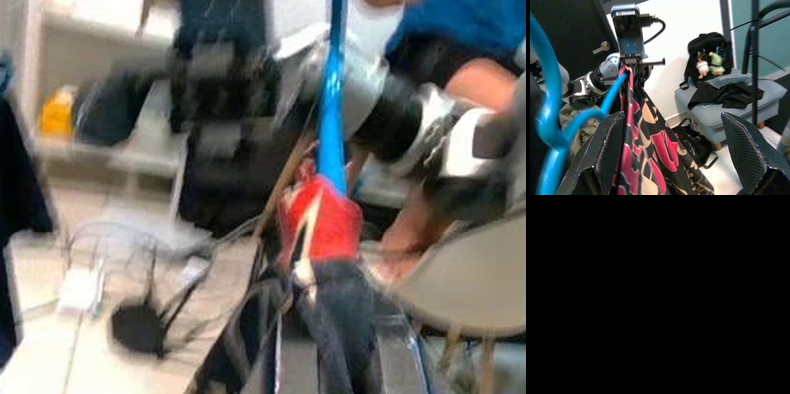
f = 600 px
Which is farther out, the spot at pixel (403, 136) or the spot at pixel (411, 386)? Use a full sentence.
Seen from the camera, of the spot at pixel (403, 136) and the spot at pixel (411, 386) the further one is the spot at pixel (403, 136).
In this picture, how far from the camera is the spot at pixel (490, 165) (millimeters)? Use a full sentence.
The scene depth at the spot at pixel (490, 165) is 409 mm.
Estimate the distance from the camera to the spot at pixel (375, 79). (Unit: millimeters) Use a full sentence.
The spot at pixel (375, 79) lies at roughly 412 mm from the camera.
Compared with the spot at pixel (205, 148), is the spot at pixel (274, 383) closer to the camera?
yes
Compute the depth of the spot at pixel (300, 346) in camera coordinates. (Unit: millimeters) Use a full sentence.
In camera coordinates, the spot at pixel (300, 346) has a depth of 86 mm.
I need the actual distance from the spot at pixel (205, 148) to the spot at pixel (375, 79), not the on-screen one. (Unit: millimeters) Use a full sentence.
Between the spot at pixel (205, 148) and the spot at pixel (375, 79), the distance is 159 mm.
